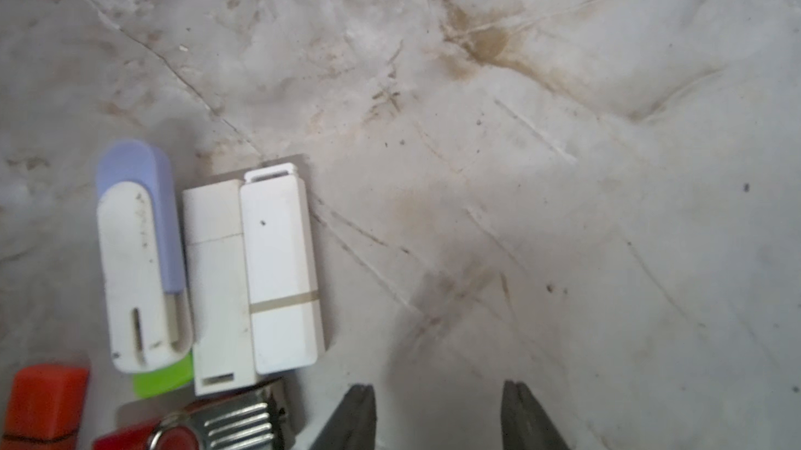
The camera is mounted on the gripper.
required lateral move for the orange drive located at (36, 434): Left
